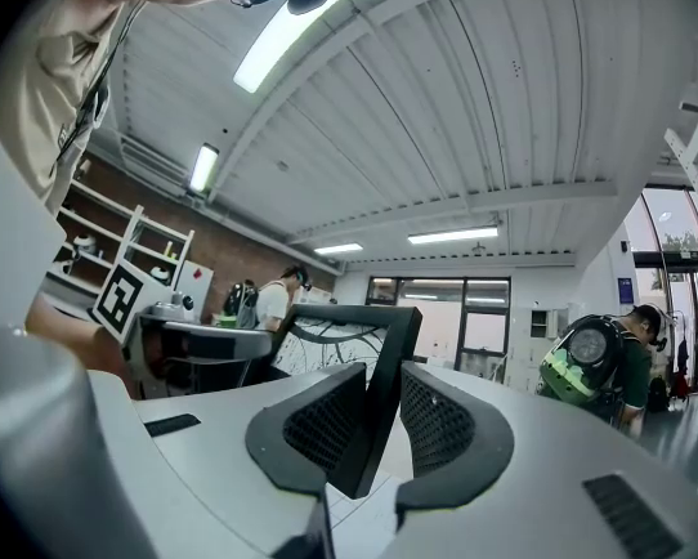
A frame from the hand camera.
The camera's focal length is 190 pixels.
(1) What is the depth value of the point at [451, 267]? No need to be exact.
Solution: 13 feet
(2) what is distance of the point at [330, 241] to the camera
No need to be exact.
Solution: 15 feet
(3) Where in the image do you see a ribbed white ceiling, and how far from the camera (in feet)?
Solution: [502, 111], 3 feet
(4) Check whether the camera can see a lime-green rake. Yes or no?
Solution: No
